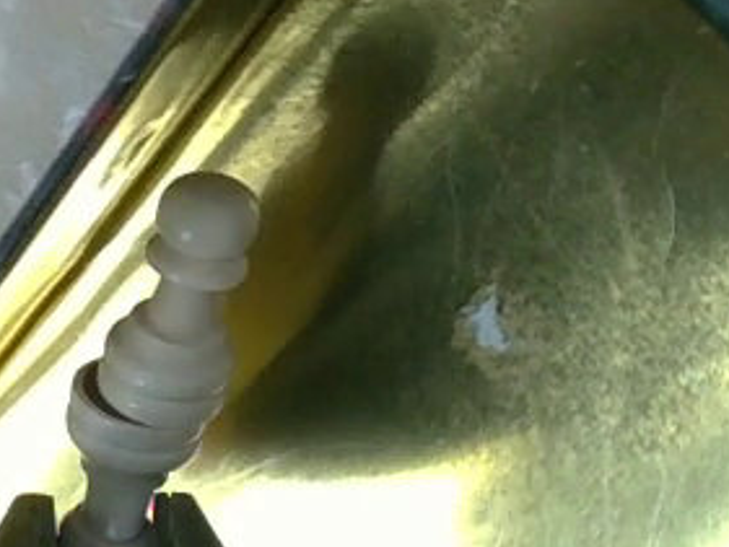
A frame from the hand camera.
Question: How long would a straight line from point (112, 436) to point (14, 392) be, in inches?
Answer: around 1.8 in

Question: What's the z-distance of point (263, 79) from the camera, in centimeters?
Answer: around 14.5 cm

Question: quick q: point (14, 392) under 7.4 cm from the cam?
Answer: no

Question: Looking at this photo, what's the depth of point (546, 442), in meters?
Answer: around 0.150 m

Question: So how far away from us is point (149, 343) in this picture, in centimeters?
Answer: around 12.4 cm

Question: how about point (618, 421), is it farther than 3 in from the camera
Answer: yes

